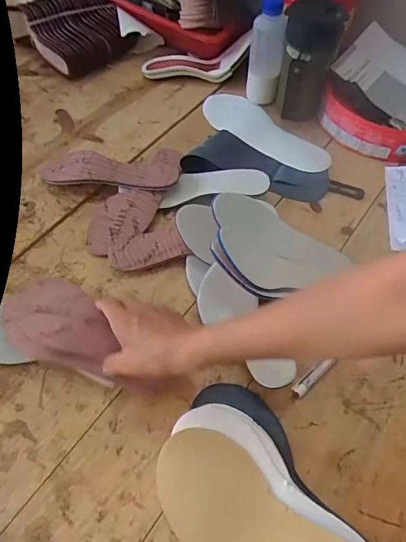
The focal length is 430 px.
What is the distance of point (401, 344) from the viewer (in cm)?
31.0

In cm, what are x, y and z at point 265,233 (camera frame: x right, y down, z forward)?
(8.3, -5.0, 57.7)

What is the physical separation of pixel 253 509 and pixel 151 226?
1.289 ft

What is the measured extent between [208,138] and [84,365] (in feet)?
1.491

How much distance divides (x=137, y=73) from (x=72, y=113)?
6.36 inches

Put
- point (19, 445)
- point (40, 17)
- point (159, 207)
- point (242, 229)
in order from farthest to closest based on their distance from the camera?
point (40, 17) → point (159, 207) → point (242, 229) → point (19, 445)

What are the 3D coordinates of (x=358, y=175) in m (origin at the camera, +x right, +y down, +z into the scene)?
(0.281, -0.172, 0.783)

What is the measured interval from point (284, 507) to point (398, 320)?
0.248 m

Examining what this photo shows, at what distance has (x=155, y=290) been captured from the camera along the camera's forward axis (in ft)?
1.915

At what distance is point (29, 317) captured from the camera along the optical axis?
1.642 feet

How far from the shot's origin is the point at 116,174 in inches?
25.99

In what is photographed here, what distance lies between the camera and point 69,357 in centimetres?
48.8

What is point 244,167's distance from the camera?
690mm

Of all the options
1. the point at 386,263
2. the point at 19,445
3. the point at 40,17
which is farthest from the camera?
the point at 40,17

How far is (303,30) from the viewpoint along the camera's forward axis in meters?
0.648

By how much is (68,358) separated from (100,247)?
0.182 meters

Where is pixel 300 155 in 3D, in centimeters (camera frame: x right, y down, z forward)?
(16.8, -20.0, 74.8)

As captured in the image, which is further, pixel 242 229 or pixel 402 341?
pixel 242 229

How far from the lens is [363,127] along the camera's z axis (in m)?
0.723

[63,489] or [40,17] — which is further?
[40,17]

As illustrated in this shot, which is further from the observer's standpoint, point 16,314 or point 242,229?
point 242,229

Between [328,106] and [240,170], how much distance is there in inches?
8.58

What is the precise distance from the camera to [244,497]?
17.29 inches
